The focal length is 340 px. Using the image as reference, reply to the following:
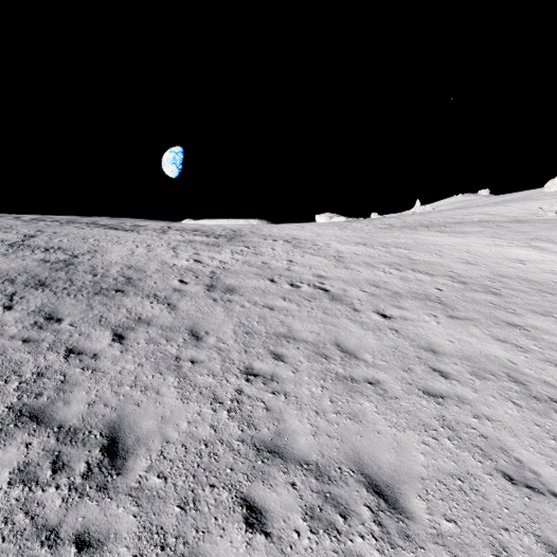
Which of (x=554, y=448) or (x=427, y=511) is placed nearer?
(x=427, y=511)

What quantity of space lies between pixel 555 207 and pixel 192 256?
32.6 meters

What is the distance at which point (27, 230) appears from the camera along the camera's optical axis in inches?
1010

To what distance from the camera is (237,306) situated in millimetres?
11567

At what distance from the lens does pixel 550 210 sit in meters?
29.1

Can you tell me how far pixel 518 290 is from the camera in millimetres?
14242

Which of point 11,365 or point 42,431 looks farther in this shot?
point 11,365

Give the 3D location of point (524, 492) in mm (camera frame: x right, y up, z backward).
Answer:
(3863, -3369, -5205)

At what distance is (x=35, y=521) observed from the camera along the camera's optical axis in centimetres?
417

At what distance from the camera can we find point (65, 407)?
615cm

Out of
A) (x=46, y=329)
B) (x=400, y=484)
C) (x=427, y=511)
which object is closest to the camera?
(x=427, y=511)

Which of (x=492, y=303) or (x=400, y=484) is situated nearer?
(x=400, y=484)

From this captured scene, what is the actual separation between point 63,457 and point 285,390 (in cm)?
400

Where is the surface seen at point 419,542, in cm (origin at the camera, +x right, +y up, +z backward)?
(185, -346, -434)

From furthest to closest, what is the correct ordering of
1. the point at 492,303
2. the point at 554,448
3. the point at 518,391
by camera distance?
the point at 492,303 → the point at 518,391 → the point at 554,448

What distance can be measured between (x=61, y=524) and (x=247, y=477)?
7.81ft

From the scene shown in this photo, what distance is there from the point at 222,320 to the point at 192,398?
3846 millimetres

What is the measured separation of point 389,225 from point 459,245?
1160cm

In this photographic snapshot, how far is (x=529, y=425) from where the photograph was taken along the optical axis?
21.9 feet

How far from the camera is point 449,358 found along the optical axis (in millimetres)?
9006

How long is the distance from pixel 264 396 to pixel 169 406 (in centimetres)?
184

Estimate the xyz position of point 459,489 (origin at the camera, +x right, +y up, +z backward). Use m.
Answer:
(2.80, -3.28, -5.16)

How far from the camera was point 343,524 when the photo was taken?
450cm
